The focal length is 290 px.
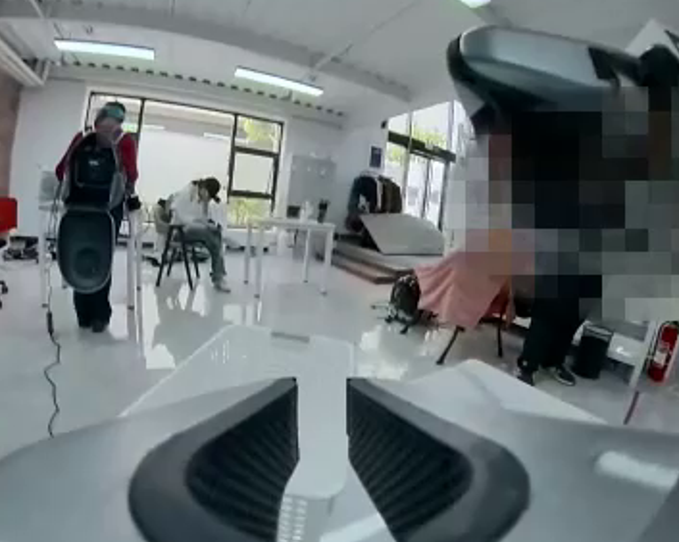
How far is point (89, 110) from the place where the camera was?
3.291 meters

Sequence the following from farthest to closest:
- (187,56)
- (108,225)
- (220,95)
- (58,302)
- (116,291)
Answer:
1. (220,95)
2. (187,56)
3. (116,291)
4. (58,302)
5. (108,225)

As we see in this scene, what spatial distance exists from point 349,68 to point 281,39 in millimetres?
987

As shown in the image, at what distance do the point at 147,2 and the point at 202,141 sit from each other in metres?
2.767

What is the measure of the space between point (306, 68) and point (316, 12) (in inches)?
34.56

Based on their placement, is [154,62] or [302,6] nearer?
[302,6]

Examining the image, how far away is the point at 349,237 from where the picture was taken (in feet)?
19.193

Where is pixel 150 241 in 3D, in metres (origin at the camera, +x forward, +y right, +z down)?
(4.450, -3.270, -0.458)

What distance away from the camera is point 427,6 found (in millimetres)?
1939

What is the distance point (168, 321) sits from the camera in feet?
6.344

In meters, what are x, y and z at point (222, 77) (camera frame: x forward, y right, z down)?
(3.761, -1.844, -3.038)

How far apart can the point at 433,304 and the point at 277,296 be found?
1.567 m

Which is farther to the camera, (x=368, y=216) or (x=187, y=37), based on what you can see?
(x=368, y=216)

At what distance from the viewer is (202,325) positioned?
78.94 inches

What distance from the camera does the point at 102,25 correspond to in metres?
1.794

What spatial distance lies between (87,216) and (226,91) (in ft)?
13.468

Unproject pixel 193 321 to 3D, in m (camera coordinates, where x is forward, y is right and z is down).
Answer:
(2.030, -1.087, 0.402)

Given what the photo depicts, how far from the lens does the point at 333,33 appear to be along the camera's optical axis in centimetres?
254.2

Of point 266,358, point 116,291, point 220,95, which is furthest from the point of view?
point 220,95

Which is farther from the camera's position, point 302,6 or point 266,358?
point 302,6

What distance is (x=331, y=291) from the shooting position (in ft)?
11.123

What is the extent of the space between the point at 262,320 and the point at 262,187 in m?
3.704

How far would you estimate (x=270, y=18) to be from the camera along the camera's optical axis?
7.471 feet
